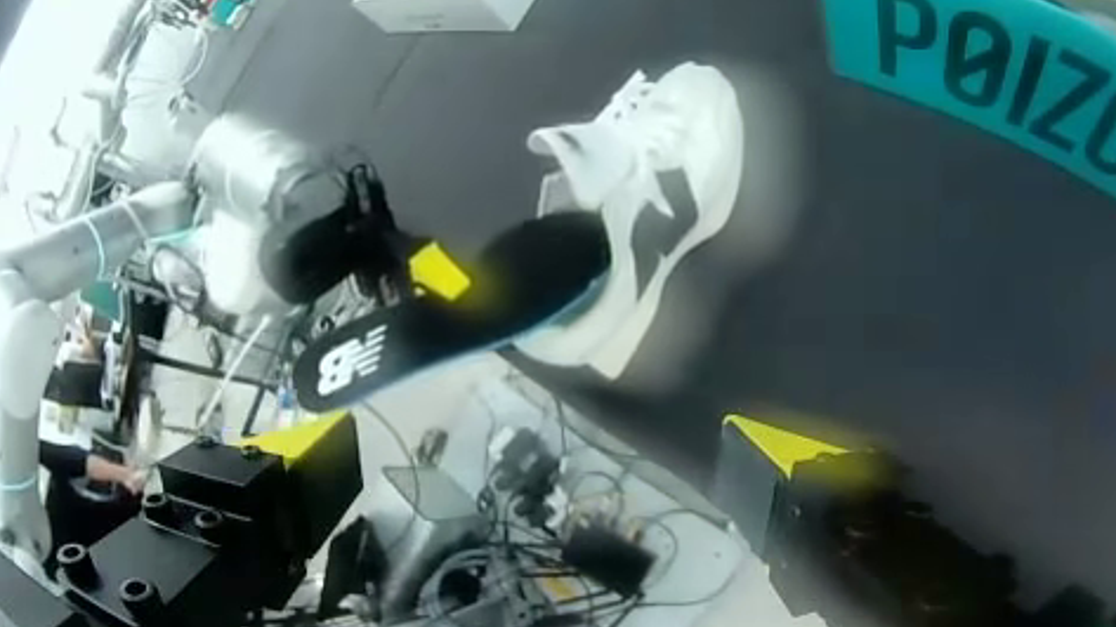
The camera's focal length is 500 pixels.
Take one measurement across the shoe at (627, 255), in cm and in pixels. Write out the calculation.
Physical span ~ 25.1 cm
Opposite edges: (618, 376), (643, 73)
Span in pixels = sqrt((643 - 618)**2 + (376 - 73)**2) = 304 px
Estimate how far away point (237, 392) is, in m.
2.281
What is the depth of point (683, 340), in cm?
38.7
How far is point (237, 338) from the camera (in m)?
1.831
